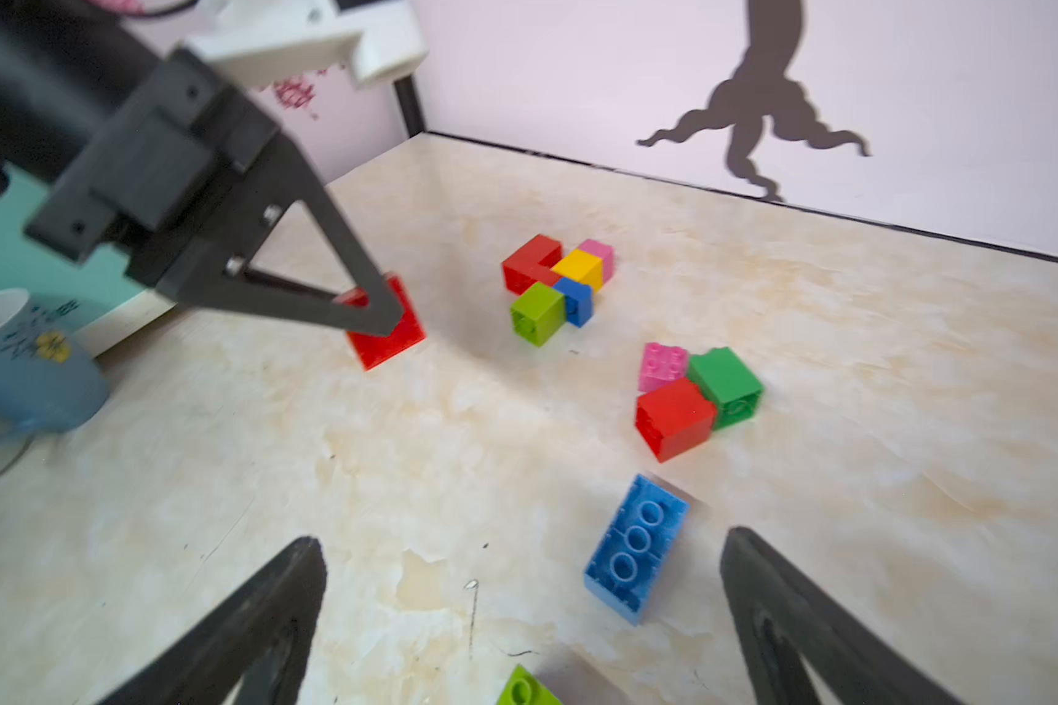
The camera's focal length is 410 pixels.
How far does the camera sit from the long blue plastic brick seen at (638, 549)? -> It's 23 cm away.
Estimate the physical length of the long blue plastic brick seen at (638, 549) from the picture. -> About 7 cm, I think.
